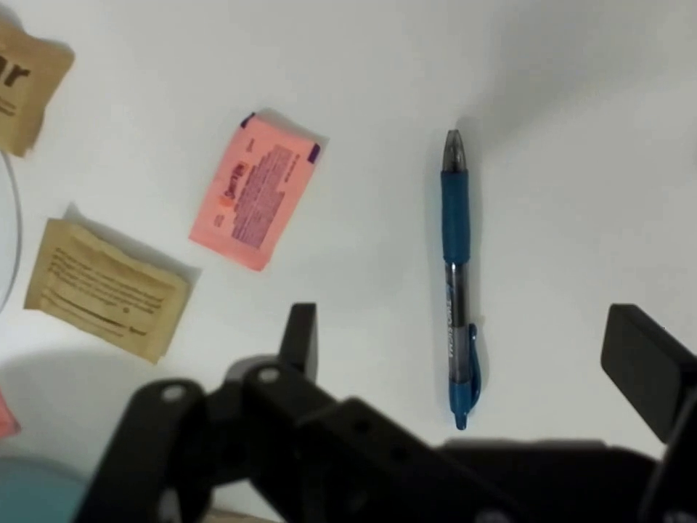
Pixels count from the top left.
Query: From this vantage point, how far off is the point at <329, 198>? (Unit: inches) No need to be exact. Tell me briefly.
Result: Roughly 9 inches.
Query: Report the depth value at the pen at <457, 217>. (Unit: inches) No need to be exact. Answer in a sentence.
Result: The depth is 8 inches.
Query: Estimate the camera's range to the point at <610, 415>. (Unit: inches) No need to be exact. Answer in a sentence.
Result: The camera is 10 inches from the point at <610, 415>.
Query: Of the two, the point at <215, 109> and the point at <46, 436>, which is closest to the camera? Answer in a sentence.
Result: The point at <215, 109> is closer to the camera.
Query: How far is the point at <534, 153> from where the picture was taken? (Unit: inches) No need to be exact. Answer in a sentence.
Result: The point at <534, 153> sits about 8 inches away.
